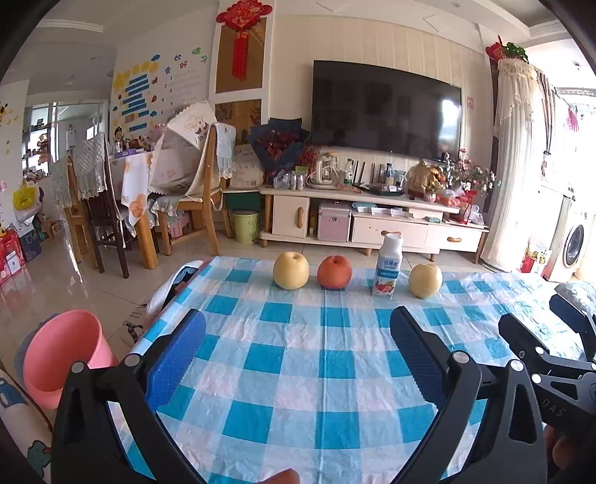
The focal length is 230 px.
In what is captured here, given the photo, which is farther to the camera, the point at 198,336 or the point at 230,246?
the point at 230,246

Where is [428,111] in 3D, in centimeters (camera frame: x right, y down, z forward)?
(101.5, -106.2, 136.5)

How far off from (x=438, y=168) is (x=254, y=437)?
1989 millimetres

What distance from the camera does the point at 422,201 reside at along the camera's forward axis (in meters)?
1.47

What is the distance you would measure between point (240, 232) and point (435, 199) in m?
1.51

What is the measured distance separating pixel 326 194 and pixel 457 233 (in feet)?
3.47

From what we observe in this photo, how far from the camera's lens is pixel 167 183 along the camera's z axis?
1.33 metres

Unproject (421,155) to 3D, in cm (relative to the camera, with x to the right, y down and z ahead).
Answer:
(96.1, -72.1, 153.0)

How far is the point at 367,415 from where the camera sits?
0.23 metres

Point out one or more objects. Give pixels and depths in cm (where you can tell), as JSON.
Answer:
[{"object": "yellow pear", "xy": [291, 276], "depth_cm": 47.1}, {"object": "pink trash bucket", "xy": [63, 353]}, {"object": "blue-and-white checked tablecloth", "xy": [298, 372], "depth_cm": 30.2}, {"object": "small drink bottle", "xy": [387, 265], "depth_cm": 44.5}, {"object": "TV cabinet", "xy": [372, 219], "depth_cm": 149.9}, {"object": "green bin", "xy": [246, 227], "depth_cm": 171.0}]

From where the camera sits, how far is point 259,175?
5.344 feet

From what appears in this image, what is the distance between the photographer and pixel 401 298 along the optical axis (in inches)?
18.49

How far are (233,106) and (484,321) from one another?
202.3cm

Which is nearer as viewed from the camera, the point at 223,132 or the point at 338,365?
the point at 338,365

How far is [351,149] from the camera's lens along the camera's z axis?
1.63 m

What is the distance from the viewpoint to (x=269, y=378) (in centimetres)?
29.0

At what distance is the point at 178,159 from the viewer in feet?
4.24

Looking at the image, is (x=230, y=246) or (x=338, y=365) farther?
(x=230, y=246)
